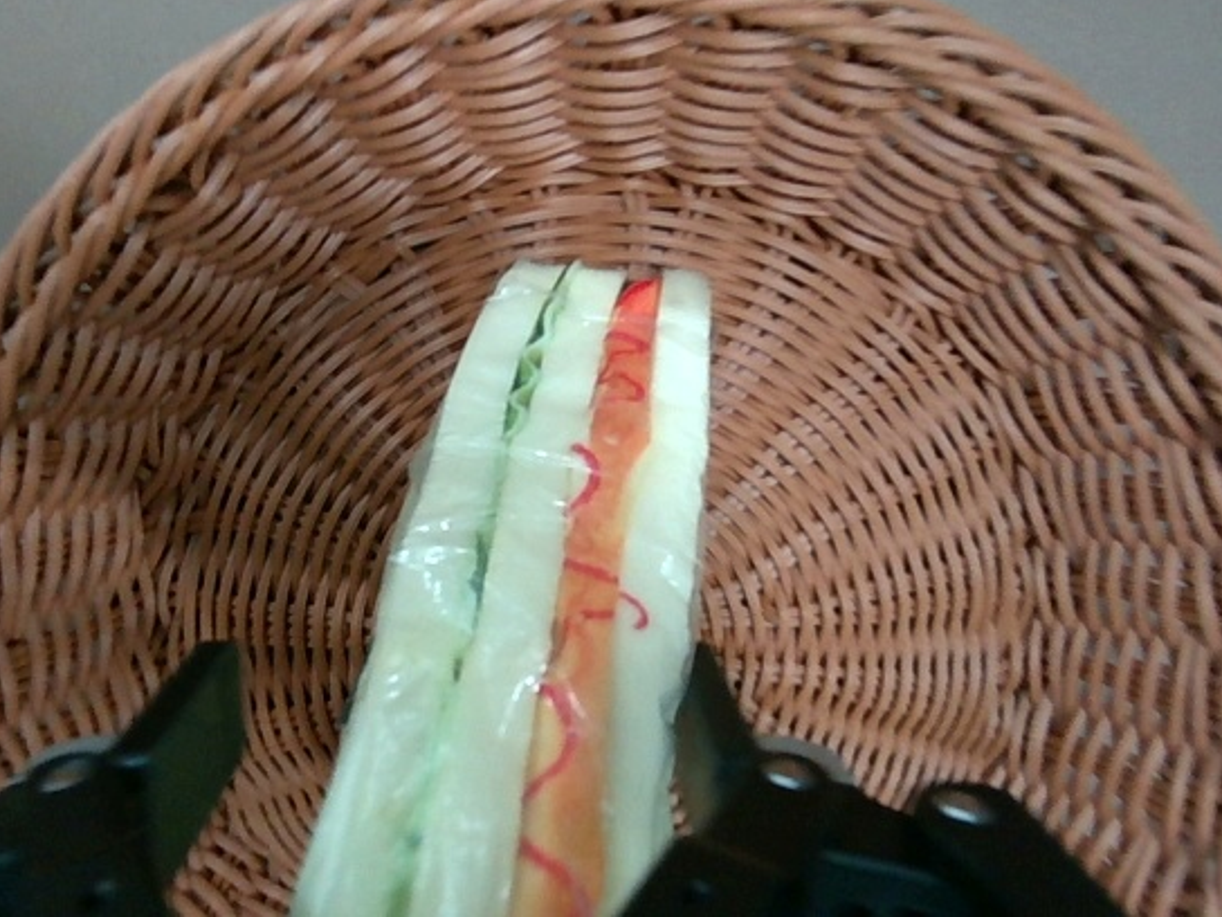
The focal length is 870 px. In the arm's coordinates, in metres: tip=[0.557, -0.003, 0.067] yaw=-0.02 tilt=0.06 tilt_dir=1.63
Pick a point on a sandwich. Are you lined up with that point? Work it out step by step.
Sandwich: at (558, 558)
Where the gripper would land: (462, 668)
Error right in the picture ~ 0.017 m
Error up in the picture ~ 0.026 m
Picture right, in the arm's axes = (cos(yaw), sin(yaw)) = (cos(-0.02), sin(-0.02)) = (1.000, -0.020)
Picture up, in the arm's axes = (-sin(yaw), cos(yaw)) = (0.020, 1.000)
Move = error right * picture right + error up * picture up = 0.017 * (1.000, -0.020) + 0.026 * (0.020, 1.000) = (0.018, 0.026) m
Goal = tip + move = (0.557, -0.003) + (0.018, 0.026) = (0.575, 0.023) m
Length of the move = sqrt(0.018**2 + 0.026**2) = 0.032 m
Lined up (within 0.02 m)? 0.032 >= 0.02, so no
